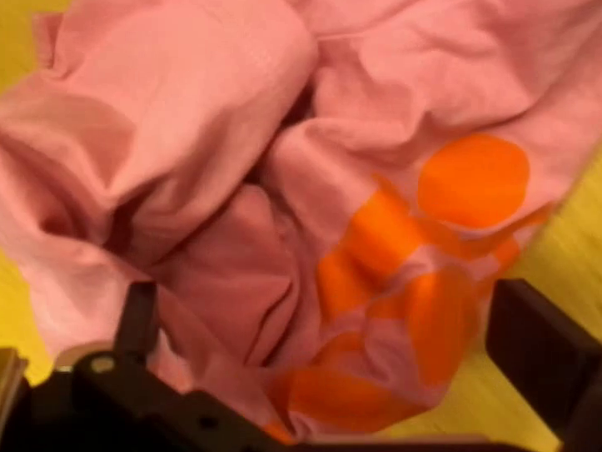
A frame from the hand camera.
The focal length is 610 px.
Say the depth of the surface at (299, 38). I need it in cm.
About 19 cm
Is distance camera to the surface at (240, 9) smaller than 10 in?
Yes
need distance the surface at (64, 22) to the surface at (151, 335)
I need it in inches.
About 6 in
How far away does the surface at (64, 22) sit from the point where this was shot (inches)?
About 8 in
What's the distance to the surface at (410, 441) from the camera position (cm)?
About 10 cm
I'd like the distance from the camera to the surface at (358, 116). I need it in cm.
About 20 cm
